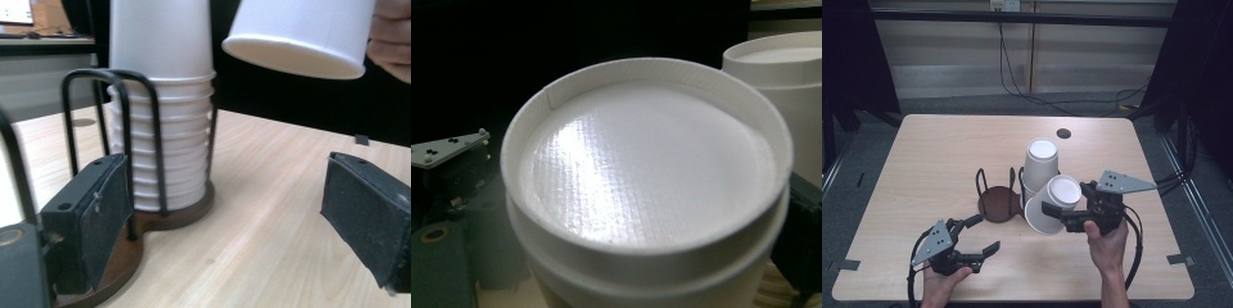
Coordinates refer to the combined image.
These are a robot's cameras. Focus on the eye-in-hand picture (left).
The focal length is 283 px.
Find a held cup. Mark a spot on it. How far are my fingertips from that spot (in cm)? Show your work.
Where the fingertips would meet: pixel (225, 168), depth ≈ 11.2 cm
Held cup: pixel (306, 27), depth ≈ 14.6 cm
Ahead = object depth - fingertip depth = 14.6 - 11.2 = 3.4 cm
Right of the fingertips ≈ 4.6 cm
Down from the fingertips ≈ -7.1 cm
Straight-line distance = √(ahead² + right² + down²) = √(3.4² + 4.6² + (-7.1)²) = 9.1 cm
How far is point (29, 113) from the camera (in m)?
1.452
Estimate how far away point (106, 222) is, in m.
0.082
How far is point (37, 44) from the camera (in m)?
1.246
